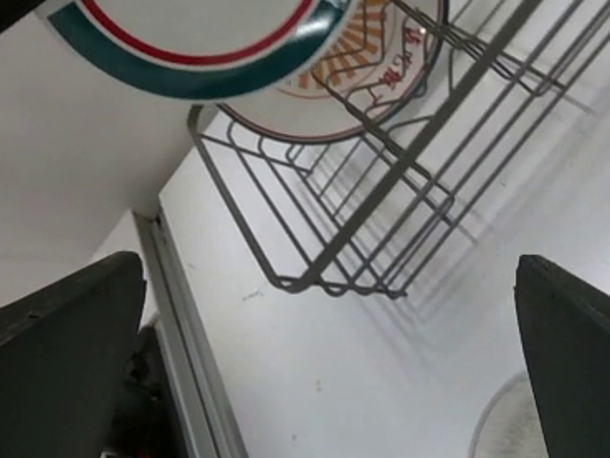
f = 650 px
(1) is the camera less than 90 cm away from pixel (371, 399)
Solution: yes
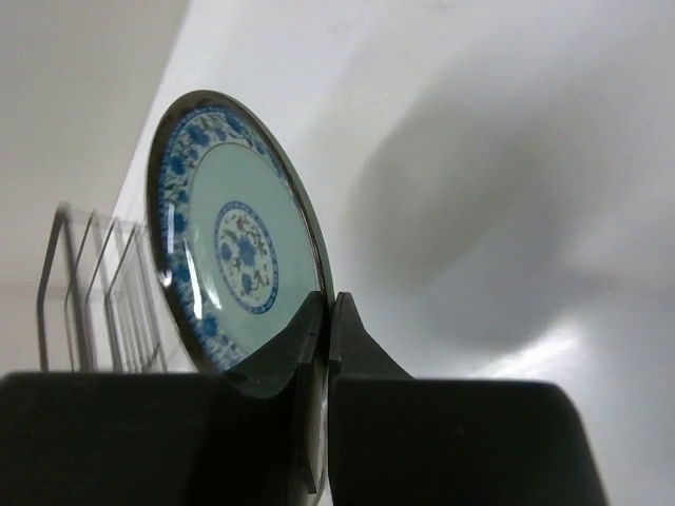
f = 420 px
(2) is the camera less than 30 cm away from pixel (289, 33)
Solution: no
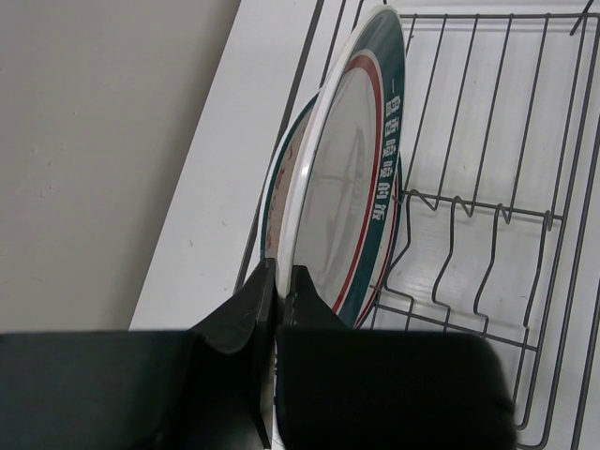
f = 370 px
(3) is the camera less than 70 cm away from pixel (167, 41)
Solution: yes
